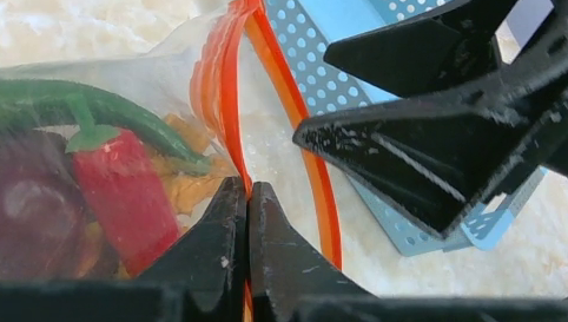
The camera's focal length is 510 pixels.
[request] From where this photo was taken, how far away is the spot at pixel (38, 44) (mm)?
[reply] 361 mm
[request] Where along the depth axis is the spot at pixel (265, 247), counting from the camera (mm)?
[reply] 95 mm
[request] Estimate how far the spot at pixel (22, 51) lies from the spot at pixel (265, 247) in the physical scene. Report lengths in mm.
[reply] 331 mm
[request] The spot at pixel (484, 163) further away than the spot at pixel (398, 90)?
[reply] no
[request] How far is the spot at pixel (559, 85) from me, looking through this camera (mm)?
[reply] 183 mm
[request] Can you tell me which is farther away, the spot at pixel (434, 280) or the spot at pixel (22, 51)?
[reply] the spot at pixel (434, 280)
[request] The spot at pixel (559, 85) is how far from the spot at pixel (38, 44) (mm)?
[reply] 336 mm
